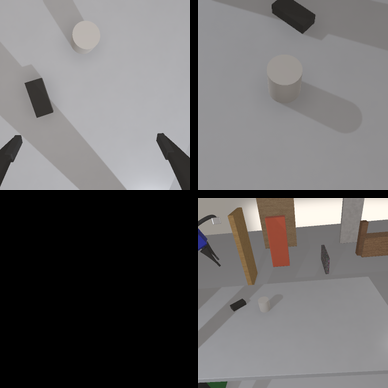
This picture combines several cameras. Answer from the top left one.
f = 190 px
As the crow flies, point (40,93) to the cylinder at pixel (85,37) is 15.4 cm.
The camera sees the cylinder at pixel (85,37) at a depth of 39.0 cm.
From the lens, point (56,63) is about 44.7 cm away.
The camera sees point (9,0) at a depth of 42.0 cm.
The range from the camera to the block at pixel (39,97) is 42.1 cm.
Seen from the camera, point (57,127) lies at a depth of 45.7 cm.
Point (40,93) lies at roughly 42.1 cm from the camera.
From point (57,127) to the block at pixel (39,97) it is 8.7 cm.
